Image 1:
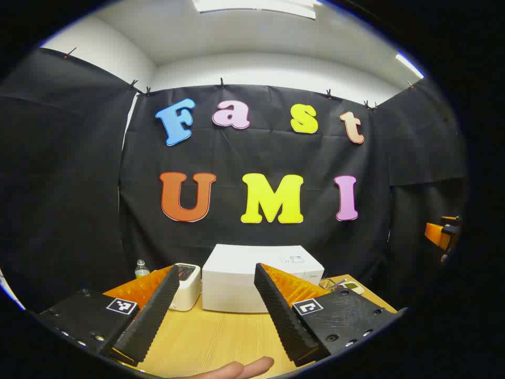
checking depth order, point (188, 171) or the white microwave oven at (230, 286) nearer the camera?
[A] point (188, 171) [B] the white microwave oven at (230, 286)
B

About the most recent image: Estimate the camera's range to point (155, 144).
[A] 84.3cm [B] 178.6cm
A

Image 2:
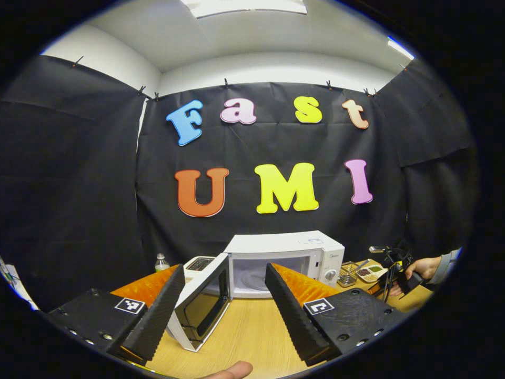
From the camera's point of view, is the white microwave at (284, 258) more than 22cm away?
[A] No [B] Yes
B

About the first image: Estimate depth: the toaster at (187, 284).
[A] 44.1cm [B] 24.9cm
A

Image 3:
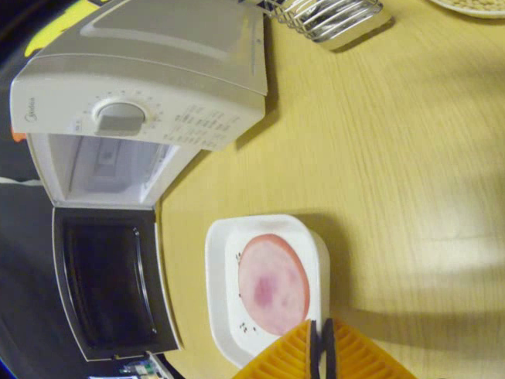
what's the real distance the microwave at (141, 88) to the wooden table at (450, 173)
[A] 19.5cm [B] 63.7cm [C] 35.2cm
A

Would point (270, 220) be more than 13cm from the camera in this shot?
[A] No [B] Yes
B

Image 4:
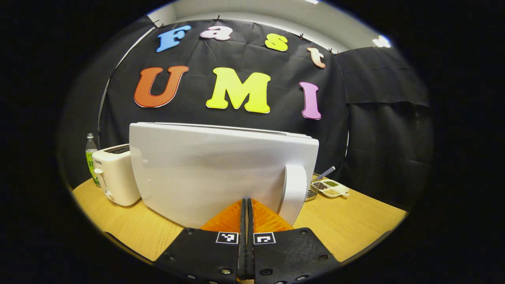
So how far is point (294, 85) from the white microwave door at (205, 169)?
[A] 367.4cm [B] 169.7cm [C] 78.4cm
C

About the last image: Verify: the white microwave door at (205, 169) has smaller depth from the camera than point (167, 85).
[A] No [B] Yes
B

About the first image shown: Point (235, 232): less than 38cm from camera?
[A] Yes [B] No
B

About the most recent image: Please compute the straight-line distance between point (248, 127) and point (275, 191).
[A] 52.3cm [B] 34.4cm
A

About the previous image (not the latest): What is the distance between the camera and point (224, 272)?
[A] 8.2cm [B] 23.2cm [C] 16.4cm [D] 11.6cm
B

